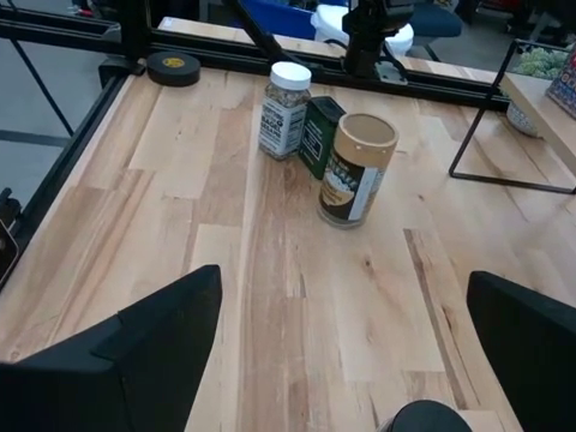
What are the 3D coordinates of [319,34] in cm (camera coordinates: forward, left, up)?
(168.9, -14.0, 79.3)

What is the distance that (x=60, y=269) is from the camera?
0.34m

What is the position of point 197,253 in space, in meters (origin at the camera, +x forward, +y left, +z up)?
(0.372, 0.085, -0.036)

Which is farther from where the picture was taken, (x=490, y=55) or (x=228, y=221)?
(x=490, y=55)

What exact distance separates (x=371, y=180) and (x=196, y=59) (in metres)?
0.39

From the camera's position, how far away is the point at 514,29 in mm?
4078

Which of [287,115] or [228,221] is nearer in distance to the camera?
[228,221]

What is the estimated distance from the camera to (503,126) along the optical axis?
65.6cm

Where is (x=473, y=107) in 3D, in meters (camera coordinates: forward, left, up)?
(0.692, -0.340, 0.199)

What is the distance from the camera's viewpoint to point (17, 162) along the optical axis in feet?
5.37

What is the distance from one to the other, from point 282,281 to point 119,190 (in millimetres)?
200

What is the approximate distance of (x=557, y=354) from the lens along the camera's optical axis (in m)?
0.07

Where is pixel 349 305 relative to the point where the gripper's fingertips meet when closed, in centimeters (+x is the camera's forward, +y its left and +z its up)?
(24.7, -4.1, -6.3)

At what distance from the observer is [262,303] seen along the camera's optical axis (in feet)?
1.13

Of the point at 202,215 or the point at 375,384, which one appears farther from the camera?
the point at 202,215

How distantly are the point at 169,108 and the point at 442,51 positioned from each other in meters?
3.53

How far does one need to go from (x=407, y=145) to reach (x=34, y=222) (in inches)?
18.41

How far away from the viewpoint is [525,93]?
39.9 cm

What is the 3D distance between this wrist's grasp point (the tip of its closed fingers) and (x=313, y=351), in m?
0.23

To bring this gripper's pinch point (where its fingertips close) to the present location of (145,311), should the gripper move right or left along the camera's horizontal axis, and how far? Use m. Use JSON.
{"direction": "left", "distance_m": 0.044}

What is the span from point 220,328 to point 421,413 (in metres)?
0.18

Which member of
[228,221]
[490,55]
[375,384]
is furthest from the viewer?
[490,55]

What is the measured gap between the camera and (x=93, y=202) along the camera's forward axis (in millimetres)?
398

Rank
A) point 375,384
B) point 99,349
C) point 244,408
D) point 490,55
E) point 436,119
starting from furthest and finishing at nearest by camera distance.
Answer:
point 490,55 > point 436,119 > point 375,384 > point 244,408 > point 99,349

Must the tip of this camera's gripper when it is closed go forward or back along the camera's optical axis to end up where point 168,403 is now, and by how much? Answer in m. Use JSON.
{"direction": "back", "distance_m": 0.031}

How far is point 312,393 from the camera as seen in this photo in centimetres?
29.4

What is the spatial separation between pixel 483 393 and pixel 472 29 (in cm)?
465.3
